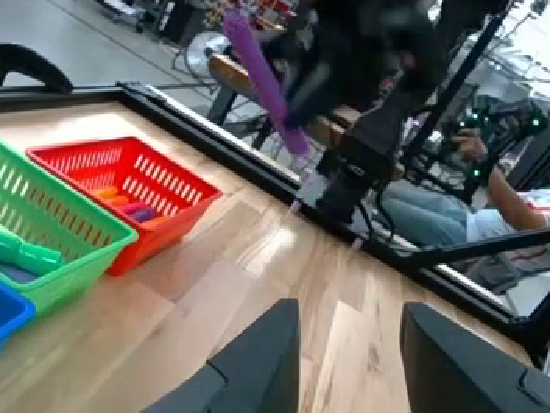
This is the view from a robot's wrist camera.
Q1. What is the true 3D distance from the surface at [78, 198] to the surface at [380, 412]? Roughly is fine.
A1. 11 in.

Q2. I want to know how far the surface at [380, 412] is from the camera. Roughly is fine.
A2. 16 in.

Q3. What is the distance between the surface at [131, 69] and the surface at [461, 303], measured point to point? Roughly is fine.
A3. 155 in.

Q4. What distance is the surface at [131, 69] from the camera at? Roughly is fine.
A4. 166 in.

Q5. Please give distance of the surface at [150, 362] from the surface at [63, 39]. Roughly is fine.
A5. 165 in.

